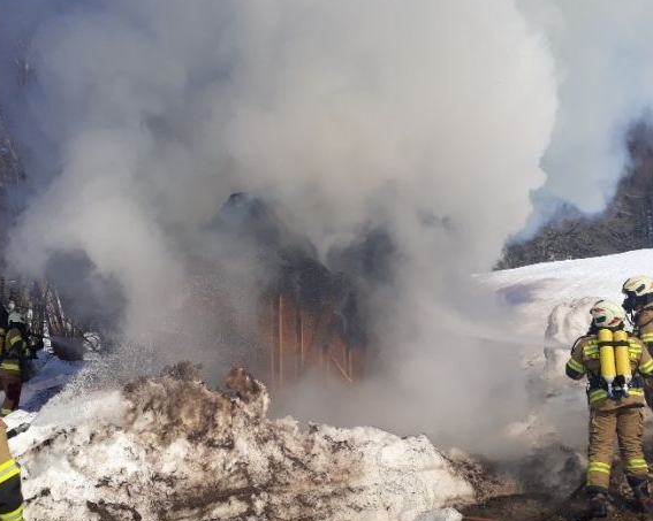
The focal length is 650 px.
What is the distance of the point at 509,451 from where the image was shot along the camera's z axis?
7.58 meters

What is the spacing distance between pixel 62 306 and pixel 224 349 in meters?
6.32

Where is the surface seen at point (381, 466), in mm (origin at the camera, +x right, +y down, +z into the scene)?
(499, 1879, 5965)

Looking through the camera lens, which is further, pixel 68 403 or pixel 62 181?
pixel 62 181

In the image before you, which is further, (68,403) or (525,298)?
(525,298)

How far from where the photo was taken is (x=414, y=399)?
31.2ft

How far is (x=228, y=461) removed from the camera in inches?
220

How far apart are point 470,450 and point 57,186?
5.85 m

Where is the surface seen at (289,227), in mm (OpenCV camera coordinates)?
(-491, -437, 8619)

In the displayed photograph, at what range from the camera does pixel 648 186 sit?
2039 inches

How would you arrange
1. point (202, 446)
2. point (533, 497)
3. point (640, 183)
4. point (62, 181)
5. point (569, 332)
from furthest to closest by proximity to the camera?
1. point (640, 183)
2. point (569, 332)
3. point (62, 181)
4. point (533, 497)
5. point (202, 446)

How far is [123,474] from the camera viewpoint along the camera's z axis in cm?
507

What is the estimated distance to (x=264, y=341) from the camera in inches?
324

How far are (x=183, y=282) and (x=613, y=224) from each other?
44766 millimetres

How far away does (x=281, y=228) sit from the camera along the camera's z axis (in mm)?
8637

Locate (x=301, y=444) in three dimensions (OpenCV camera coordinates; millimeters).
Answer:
(-237, 1704, 6020)

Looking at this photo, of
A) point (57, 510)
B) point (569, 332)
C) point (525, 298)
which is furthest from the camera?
point (525, 298)

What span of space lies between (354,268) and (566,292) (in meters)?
8.76

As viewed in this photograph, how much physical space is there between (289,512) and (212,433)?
98 cm

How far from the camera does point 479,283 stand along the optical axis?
688 inches

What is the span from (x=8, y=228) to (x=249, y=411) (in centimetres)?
550

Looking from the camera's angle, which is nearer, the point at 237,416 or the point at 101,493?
the point at 101,493

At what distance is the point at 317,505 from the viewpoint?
5420 mm
